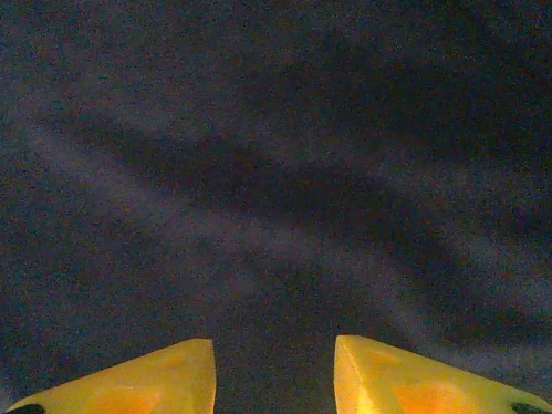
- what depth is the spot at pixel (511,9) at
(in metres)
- I'd say 0.120 m.
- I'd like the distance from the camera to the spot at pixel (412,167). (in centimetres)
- Close to 13.1 cm.
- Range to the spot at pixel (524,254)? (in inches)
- Roughly 4.8 in from the viewpoint.
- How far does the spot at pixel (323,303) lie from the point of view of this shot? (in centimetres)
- 14.3 cm from the camera.
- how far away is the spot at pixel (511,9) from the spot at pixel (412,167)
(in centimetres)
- They're about 5.1 cm apart.
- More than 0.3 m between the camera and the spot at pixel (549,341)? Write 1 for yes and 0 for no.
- 0
